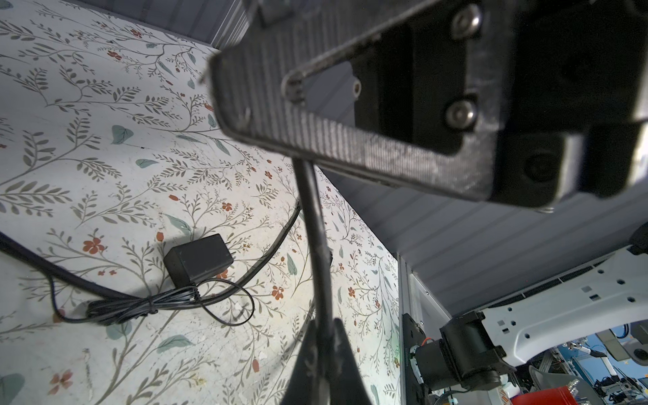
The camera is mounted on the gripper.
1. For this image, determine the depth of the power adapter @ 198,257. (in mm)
214 mm.
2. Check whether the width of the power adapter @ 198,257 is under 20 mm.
No.
